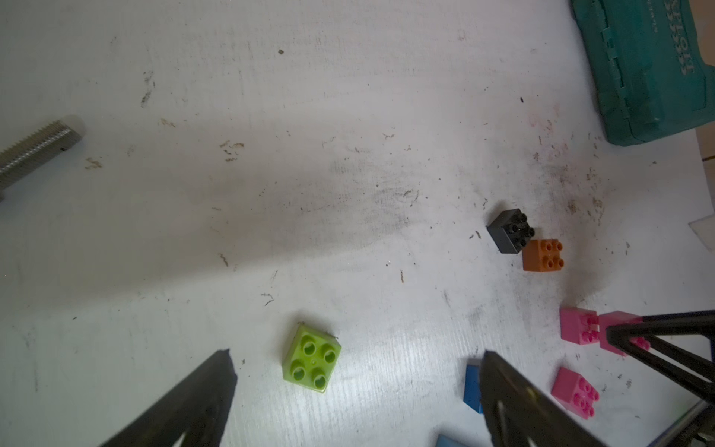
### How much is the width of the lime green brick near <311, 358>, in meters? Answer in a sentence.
The lime green brick near <311, 358> is approximately 0.035 meters in width.

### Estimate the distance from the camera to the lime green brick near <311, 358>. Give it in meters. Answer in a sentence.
Along the camera's viewing axis, the lime green brick near <311, 358> is 0.174 meters out.

